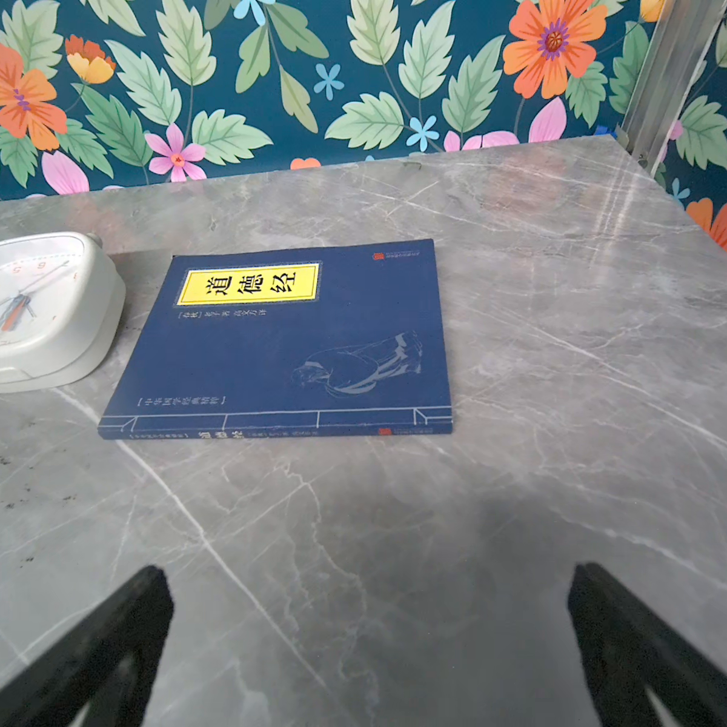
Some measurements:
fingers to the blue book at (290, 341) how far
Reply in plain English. From the fingertips, the distance to the blue book at (290, 341) comes to 15.3 centimeters.
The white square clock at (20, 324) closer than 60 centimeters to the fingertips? Yep
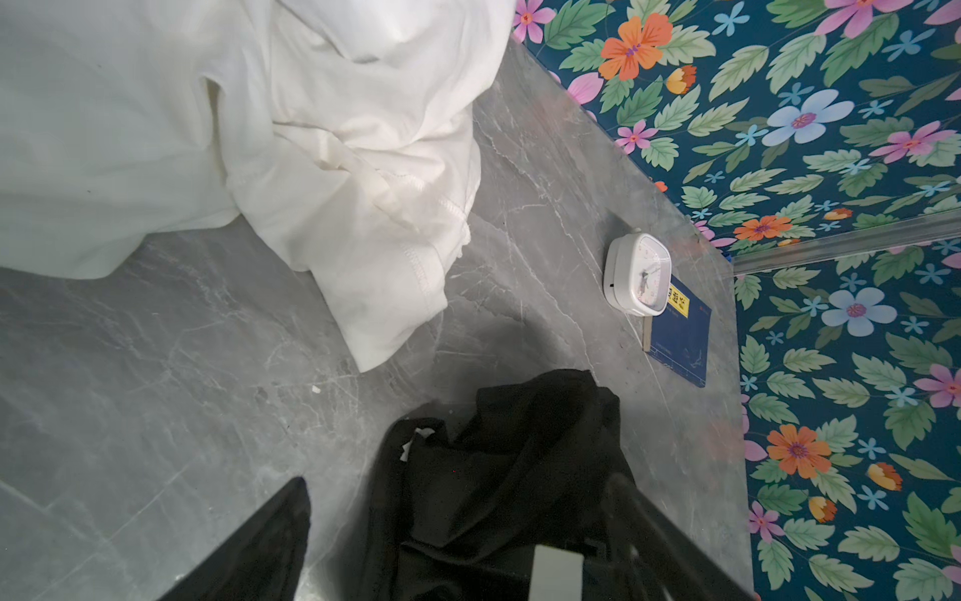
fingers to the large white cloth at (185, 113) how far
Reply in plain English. From the fingertips, the distance to the large white cloth at (185, 113) comes to 17.8 centimeters.
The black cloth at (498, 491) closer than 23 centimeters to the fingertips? Yep
